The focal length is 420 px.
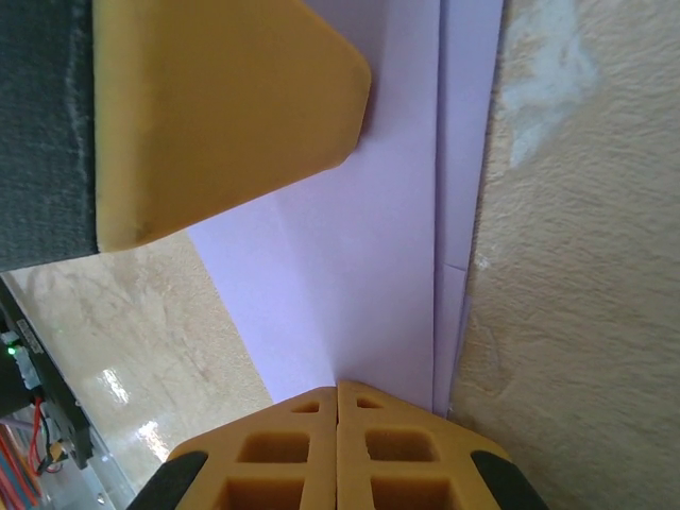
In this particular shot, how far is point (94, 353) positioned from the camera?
0.239 m

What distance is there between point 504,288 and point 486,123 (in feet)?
0.078

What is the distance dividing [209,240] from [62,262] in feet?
0.533

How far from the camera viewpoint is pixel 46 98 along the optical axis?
0.037m

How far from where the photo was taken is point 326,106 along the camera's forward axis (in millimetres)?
57

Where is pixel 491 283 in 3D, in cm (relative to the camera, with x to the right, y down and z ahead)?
(2.3, 0.5, 6.3)

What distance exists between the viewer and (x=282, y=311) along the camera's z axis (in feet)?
0.330

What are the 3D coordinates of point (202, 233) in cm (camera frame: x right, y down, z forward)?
(-3.7, -0.5, 11.5)

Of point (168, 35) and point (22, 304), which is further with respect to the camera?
point (22, 304)

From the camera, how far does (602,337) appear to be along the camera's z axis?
54 millimetres

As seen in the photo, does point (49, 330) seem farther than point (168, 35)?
Yes

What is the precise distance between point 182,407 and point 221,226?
0.313 feet

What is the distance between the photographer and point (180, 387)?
161 mm

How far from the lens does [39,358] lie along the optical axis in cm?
34.1

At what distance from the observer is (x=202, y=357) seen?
0.139m

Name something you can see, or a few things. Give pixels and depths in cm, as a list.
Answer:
- bare table [585,267]: 5.3 cm
- paper [361,267]: 7.9 cm

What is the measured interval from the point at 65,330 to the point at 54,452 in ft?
0.571

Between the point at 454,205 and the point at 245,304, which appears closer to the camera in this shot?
the point at 454,205
